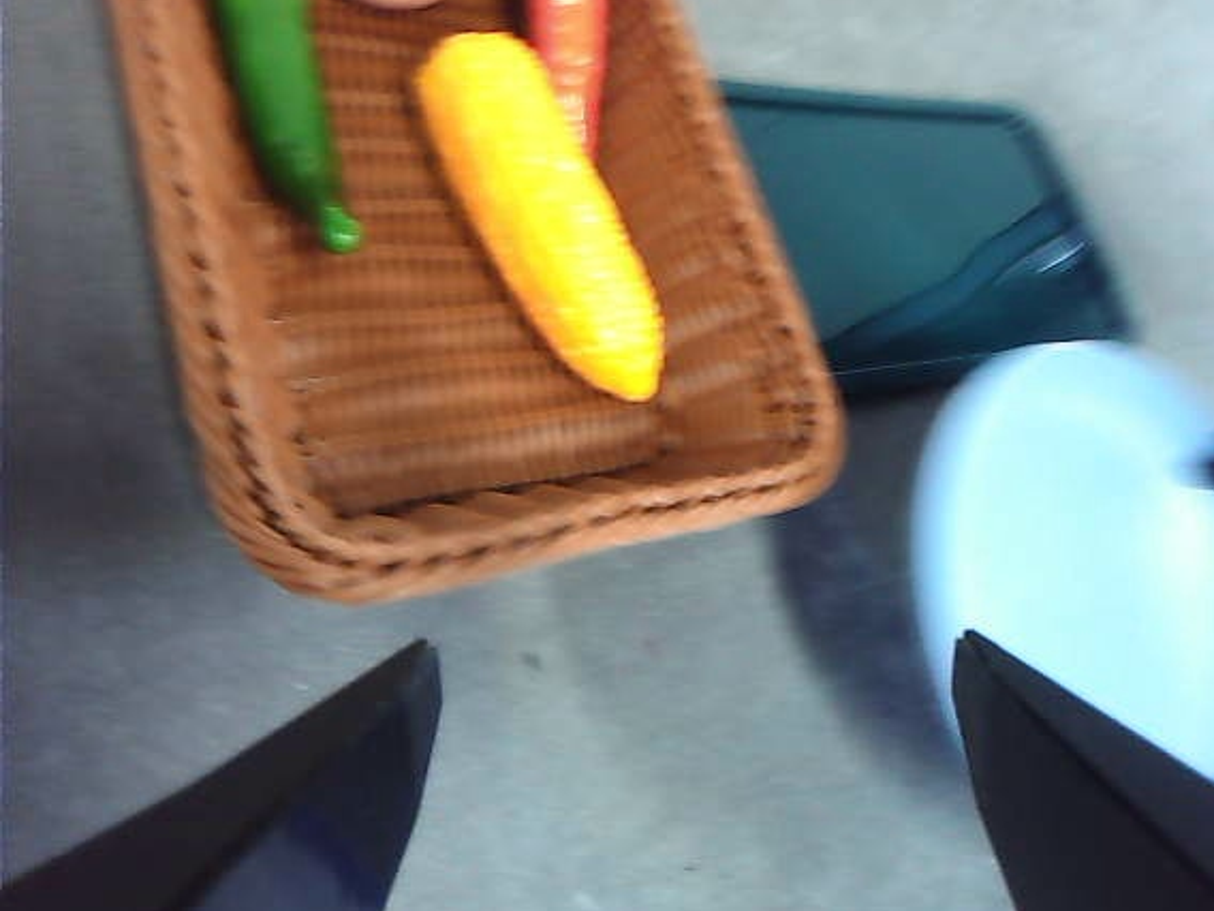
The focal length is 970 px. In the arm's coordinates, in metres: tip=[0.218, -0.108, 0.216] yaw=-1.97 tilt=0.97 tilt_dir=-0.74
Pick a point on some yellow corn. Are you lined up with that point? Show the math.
Yellow corn: pixel (524, 180)
Where the gripper would land if it went straight down: (395, 850)
Error right in the picture ≈ -0.002 m
Error up in the picture ≈ 0.198 m
Picture right, in the arm's axes = (cos(yaw), sin(yaw)) = (cos(-1.97), sin(-1.97)) = (-0.389, -0.921)
Picture up, in the arm's axes = (-sin(yaw), cos(yaw)) = (0.921, -0.389)
Move = error right × picture right + error up × picture up = -0.002 × (-0.389, -0.921) + 0.198 × (0.921, -0.389) = (0.183, -0.075) m
New position = tip + move = (0.218, -0.108) + (0.183, -0.075) = (0.401, -0.183) m
Length of the move = √(0.183² + (-0.075)²) = 0.198 m
Lined up (within 0.02 m)? 0.198 ≥ 0.02, so no
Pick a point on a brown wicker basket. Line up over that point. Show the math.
Brown wicker basket: pixel (400, 448)
Where the gripper would land if it went straight down: (395, 850)
Error right in the picture ≈ -0.021 m
Error up in the picture ≈ 0.116 m
Picture right, in the arm's axes = (cos(yaw), sin(yaw)) = (cos(-1.97), sin(-1.97)) = (-0.389, -0.921)
Picture up, in the arm's axes = (-sin(yaw), cos(yaw)) = (0.921, -0.389)
Move = error right × picture right + error up × picture up = -0.021 × (-0.389, -0.921) + 0.116 × (0.921, -0.389) = (0.115, -0.026) m
New position = tip + move = (0.218, -0.108) + (0.115, -0.026) = (0.333, -0.134) m
Length of the move = √(0.115² + (-0.026)²) = 0.118 m
Lined up before the move (within 0.02 m)? 0.118 ≥ 0.02, so no
